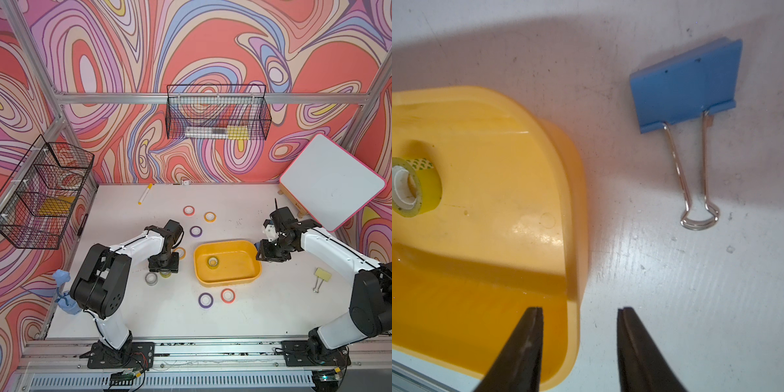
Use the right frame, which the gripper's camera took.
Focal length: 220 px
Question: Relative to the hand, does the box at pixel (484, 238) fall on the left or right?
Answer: Looks like left.

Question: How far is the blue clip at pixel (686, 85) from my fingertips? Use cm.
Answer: 11.7 cm away.

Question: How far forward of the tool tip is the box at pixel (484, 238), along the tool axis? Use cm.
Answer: Around 9.7 cm to go.

